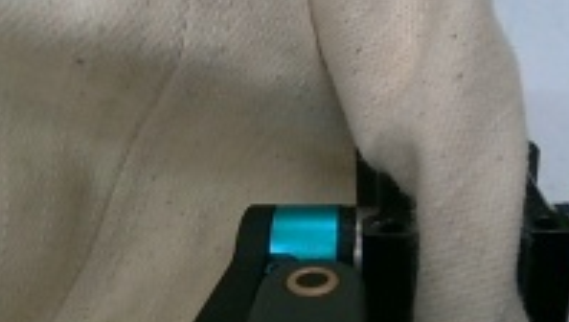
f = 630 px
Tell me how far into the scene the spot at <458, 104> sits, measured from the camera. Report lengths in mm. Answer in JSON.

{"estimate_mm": 84}

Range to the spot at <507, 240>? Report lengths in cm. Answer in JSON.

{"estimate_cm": 7.9}

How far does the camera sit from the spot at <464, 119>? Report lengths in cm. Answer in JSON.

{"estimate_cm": 8.3}

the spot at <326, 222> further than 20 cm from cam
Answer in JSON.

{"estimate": false}

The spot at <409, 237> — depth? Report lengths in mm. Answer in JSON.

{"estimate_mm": 82}

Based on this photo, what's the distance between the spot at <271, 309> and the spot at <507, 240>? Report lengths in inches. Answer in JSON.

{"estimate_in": 1.3}

